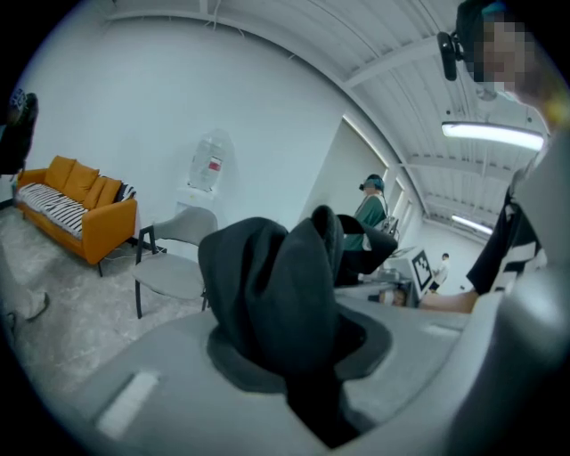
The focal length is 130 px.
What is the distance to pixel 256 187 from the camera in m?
1.372

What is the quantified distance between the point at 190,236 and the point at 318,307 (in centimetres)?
107.2

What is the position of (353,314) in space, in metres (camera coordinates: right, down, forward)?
(0.036, 0.050, 0.065)

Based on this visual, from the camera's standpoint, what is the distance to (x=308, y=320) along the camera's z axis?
2.41 inches

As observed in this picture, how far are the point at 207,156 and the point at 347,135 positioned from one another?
6.519 feet

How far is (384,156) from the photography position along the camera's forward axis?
6.838 feet

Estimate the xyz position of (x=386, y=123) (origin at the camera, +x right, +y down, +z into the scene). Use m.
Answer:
(1.578, -1.685, 1.559)

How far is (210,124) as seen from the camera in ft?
3.203

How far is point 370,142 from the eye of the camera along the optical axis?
1.908 meters

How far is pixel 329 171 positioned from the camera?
5.968 ft

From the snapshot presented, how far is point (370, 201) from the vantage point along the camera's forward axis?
1.184m

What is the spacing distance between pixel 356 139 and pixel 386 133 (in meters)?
0.539

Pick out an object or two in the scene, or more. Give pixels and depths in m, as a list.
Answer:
- black bag [277, 294]: 0.065 m

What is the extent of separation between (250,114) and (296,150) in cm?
62.0

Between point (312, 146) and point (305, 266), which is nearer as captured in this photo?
point (305, 266)

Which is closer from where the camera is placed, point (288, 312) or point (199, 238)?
point (288, 312)

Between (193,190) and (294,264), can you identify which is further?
(193,190)

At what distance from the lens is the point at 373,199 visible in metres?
1.168
